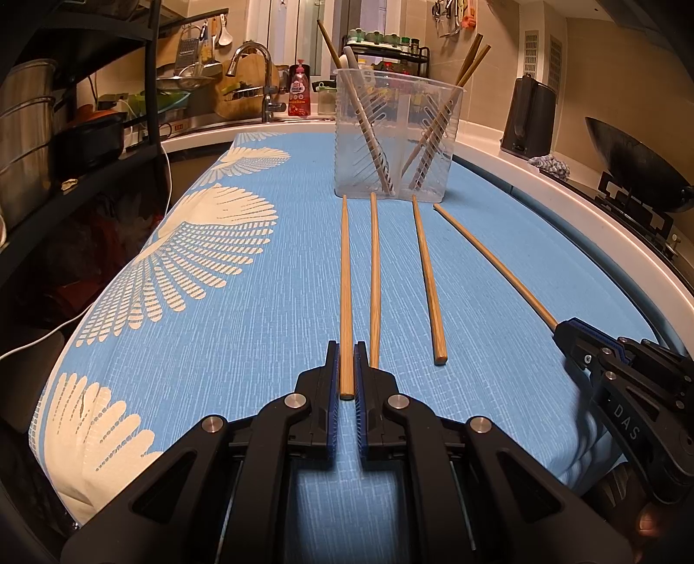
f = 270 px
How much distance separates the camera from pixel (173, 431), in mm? 86 mm
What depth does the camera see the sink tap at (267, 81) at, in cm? 85.0 cm
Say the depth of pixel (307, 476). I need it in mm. 81 mm
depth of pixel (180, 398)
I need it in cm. 10.0 cm
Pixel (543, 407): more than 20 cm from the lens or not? nope
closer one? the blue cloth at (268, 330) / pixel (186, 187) the blue cloth at (268, 330)
